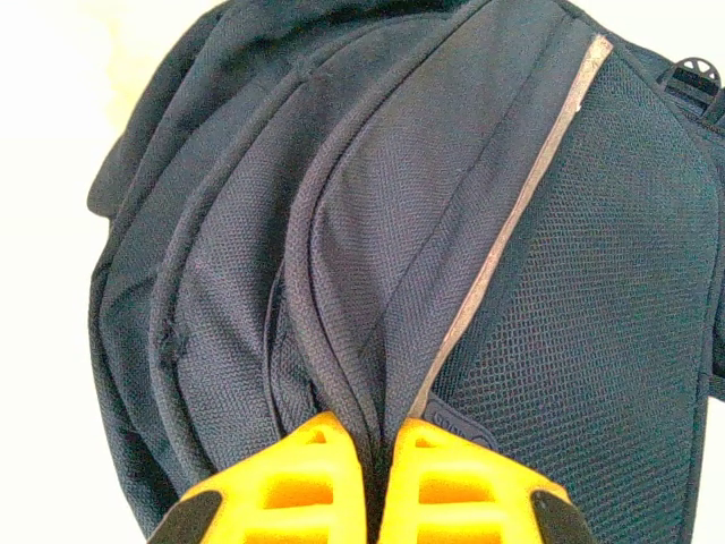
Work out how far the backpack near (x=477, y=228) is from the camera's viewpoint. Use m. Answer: ~0.124 metres.
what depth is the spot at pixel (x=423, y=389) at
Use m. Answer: ~0.097 metres.
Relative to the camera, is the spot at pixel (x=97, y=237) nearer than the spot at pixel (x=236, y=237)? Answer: No.
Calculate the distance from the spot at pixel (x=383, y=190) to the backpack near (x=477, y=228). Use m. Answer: ~0.029 metres.
